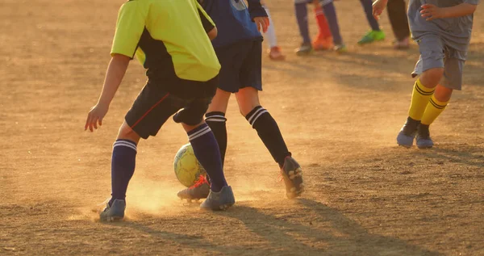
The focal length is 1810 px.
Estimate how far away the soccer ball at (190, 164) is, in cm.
1226.6
